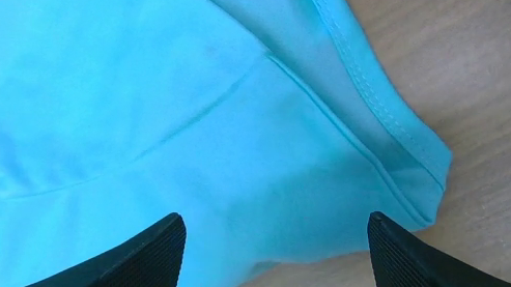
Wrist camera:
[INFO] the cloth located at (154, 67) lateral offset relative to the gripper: Left: 6.4 cm
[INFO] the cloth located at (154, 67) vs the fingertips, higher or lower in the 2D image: Higher
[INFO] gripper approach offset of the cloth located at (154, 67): 9.6 cm
